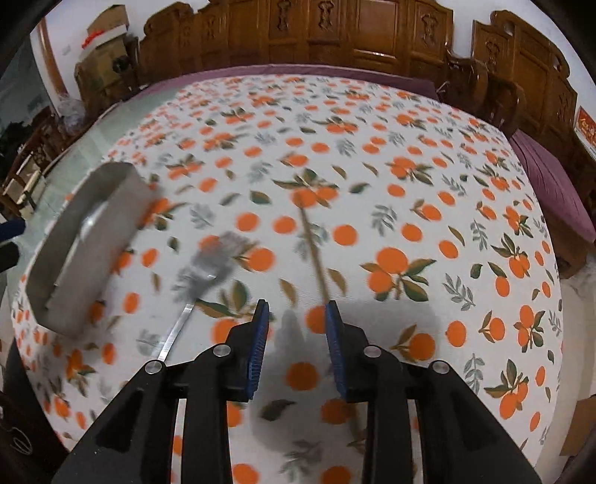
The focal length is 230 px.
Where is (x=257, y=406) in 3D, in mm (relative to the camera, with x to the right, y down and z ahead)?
(-26, 104, 127)

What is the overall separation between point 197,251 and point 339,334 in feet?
0.496

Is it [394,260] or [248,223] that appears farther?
[248,223]

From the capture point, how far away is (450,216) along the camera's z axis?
19.5cm

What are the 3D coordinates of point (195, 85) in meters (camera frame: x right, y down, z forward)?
(-0.295, -0.485, 0.492)

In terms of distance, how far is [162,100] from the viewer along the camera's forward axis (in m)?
0.471

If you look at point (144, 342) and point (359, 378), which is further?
point (144, 342)

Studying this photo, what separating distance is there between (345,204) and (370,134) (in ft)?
0.468

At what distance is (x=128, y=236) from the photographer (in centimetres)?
20.4

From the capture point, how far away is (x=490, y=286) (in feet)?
0.503

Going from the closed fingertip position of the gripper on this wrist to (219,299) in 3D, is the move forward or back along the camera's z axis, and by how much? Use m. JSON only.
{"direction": "forward", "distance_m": 0.040}

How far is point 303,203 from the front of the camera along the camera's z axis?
0.695ft

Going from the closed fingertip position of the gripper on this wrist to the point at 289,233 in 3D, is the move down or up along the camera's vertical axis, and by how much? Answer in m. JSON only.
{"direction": "up", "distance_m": 0.052}

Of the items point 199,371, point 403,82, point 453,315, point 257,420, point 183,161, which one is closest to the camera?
point 199,371

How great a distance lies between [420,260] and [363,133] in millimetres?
195

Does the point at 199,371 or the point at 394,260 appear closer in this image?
the point at 199,371

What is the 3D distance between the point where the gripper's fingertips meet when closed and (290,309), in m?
0.034

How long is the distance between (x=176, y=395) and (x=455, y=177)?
12.72 inches

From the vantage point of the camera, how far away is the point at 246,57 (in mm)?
911

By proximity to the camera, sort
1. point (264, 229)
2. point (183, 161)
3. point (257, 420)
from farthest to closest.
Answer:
point (183, 161)
point (264, 229)
point (257, 420)

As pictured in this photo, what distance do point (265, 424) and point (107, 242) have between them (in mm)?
221

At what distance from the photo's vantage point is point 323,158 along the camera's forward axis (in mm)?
245

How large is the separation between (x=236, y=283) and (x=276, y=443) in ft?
0.409

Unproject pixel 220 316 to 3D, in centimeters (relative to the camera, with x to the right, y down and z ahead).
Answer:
(-5.8, 4.9, 16.2)

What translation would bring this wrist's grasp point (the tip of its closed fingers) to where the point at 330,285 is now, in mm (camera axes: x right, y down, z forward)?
(24, -11, 40)

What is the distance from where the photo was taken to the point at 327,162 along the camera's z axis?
242mm

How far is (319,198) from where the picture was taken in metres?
0.214
